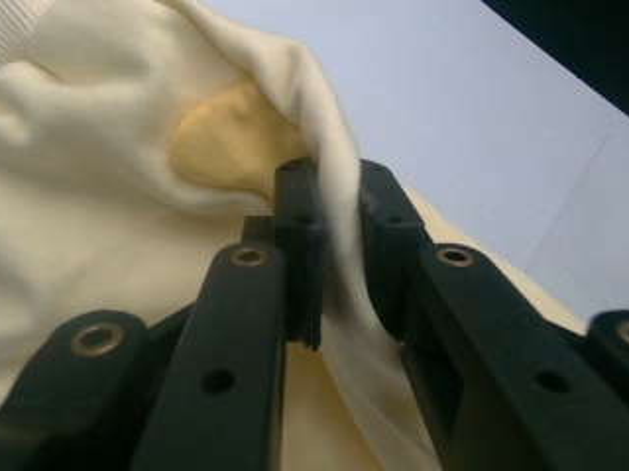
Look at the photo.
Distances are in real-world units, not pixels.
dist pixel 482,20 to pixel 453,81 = 4.8 inches
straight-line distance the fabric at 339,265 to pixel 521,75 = 14.1 inches
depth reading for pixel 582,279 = 10.4 inches
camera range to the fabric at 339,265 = 3.8 inches
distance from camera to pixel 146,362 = 2.5 inches
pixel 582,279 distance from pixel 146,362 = 10.9 inches
